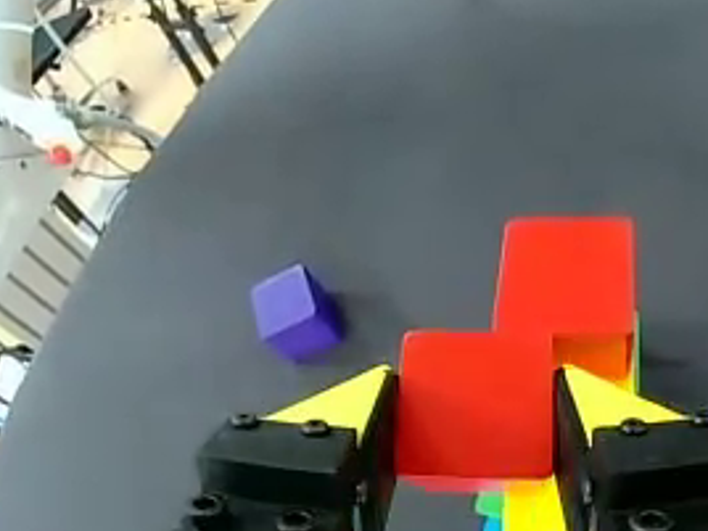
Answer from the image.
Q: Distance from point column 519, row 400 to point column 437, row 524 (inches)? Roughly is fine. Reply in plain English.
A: Best guess: 5 inches.
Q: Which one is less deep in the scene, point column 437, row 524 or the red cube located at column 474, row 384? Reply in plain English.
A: The red cube located at column 474, row 384.
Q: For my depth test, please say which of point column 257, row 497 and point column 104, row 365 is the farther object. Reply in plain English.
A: Point column 104, row 365 is the farther one.
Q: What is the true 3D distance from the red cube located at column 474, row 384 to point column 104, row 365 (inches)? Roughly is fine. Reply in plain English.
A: ~12 inches
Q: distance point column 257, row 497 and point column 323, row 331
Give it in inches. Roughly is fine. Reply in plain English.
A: Straight line: 7 inches.
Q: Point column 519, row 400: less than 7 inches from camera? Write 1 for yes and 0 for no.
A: 1
